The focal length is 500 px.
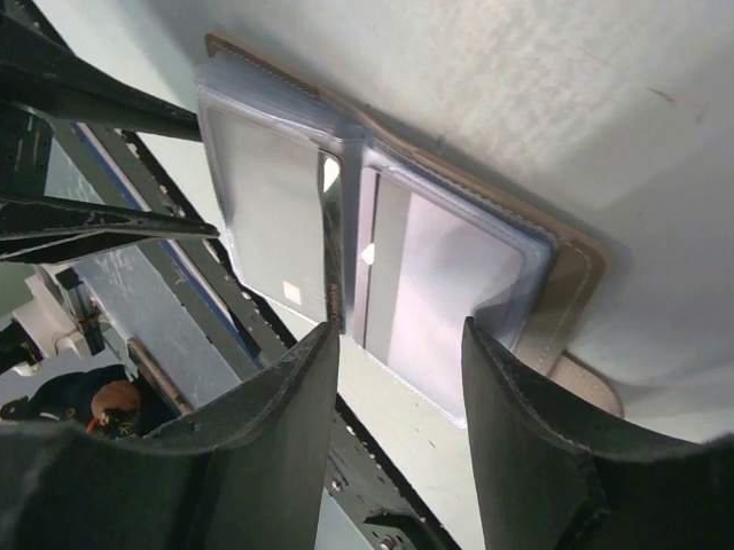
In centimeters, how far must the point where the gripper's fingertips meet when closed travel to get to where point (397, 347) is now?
3.5

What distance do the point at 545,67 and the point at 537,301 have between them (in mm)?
62

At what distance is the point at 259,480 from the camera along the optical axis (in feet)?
0.221

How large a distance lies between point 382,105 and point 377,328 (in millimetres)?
80

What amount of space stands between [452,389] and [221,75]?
0.130 m

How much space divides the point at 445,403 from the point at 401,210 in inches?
3.22

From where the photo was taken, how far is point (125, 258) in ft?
1.503

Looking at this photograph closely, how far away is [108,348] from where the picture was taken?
1.078m

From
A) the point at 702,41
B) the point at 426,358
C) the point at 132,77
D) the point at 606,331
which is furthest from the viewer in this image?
the point at 132,77

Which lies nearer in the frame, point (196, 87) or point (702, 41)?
point (702, 41)

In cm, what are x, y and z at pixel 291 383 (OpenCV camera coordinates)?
(-1.4, 2.1, 9.6)

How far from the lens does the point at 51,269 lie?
787 mm

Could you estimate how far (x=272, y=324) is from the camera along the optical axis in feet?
0.971

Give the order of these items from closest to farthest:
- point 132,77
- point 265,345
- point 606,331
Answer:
point 606,331, point 132,77, point 265,345

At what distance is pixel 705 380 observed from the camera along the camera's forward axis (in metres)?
0.110

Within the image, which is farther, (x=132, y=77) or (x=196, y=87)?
(x=132, y=77)

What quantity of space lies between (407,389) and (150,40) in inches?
7.44

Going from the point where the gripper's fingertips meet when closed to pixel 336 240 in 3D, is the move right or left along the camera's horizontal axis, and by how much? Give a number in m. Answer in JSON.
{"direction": "left", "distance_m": 0.020}

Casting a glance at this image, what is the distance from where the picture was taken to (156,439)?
0.070 m

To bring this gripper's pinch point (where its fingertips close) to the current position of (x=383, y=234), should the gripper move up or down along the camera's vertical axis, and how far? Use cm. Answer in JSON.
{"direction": "up", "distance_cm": 2.9}

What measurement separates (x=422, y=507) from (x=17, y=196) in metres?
0.245

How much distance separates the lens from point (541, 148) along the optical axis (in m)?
0.111

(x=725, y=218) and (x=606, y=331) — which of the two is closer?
(x=725, y=218)

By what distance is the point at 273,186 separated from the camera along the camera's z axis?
0.566ft

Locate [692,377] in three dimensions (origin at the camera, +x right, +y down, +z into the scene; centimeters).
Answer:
(7.8, 2.5, 11.3)

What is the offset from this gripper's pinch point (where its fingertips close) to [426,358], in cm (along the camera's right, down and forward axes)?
(1.1, 1.2, 2.4)

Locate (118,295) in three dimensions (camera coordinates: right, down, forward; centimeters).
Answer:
(-28.2, 2.3, 58.5)
